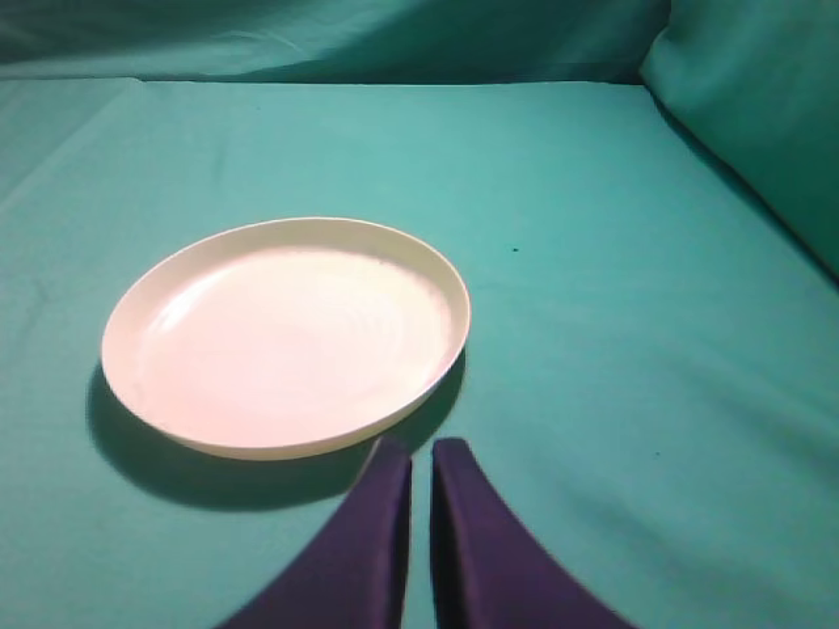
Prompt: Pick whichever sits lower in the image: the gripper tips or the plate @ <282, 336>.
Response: The gripper tips

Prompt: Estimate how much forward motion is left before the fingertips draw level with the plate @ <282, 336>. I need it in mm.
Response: 210mm

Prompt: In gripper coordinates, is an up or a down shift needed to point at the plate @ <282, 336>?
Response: Down

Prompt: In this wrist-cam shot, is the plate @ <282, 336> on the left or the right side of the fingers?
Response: Left

